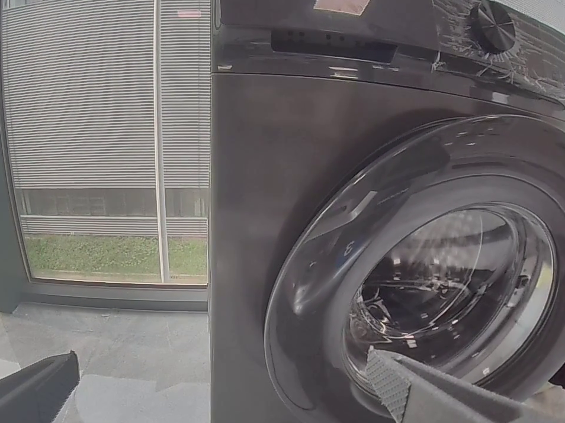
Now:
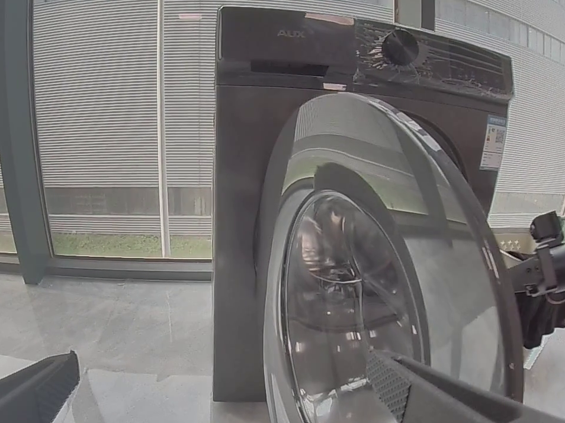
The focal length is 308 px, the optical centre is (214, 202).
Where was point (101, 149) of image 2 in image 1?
[80, 158]
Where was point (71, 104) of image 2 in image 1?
[45, 105]
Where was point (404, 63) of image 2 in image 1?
[498, 51]
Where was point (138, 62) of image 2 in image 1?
[122, 54]
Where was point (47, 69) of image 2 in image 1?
[18, 65]
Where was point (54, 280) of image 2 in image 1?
[30, 307]
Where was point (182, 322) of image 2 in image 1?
[171, 361]
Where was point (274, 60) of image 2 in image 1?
[312, 32]
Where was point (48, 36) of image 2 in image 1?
[19, 26]
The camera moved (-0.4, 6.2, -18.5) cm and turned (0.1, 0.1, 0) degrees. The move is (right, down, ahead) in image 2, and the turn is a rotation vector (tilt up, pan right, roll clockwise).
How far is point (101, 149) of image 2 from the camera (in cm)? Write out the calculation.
In image 1: (80, 158)
Lens distortion: too large to triangulate
Depth ≈ 113.5 cm
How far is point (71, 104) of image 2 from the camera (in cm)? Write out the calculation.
In image 1: (45, 105)
Lens distortion: too large to triangulate
Depth ≈ 107.9 cm
